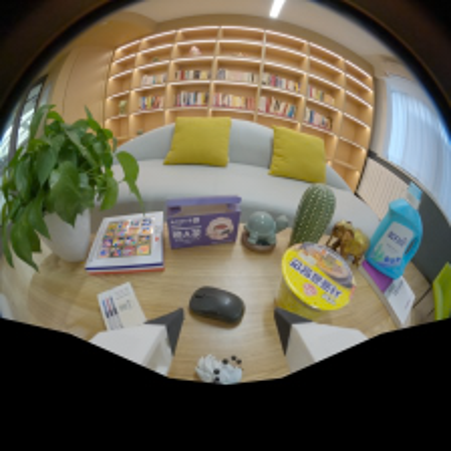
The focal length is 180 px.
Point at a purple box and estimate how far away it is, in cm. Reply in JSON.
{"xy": [202, 222], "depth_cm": 37.4}
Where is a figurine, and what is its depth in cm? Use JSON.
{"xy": [262, 230], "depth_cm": 38.6}
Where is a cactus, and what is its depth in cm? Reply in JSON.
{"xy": [313, 214], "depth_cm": 33.8}
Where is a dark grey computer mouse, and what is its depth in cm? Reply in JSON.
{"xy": [216, 305], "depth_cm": 26.0}
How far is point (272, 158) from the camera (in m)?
1.01
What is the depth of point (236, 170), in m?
1.03
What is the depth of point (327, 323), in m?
0.26
